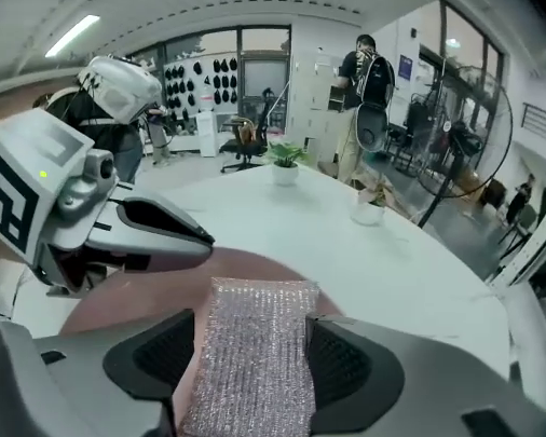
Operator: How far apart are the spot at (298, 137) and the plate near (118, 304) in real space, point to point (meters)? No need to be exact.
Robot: 3.07 m
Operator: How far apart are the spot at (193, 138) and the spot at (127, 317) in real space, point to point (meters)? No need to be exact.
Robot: 3.56 m
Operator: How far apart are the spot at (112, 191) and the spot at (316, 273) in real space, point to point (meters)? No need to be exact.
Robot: 0.24 m
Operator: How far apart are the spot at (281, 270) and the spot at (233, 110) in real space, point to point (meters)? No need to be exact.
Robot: 3.52 m
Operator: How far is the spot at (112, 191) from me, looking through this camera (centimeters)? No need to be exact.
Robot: 11 cm
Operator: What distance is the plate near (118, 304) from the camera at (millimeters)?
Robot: 93 mm
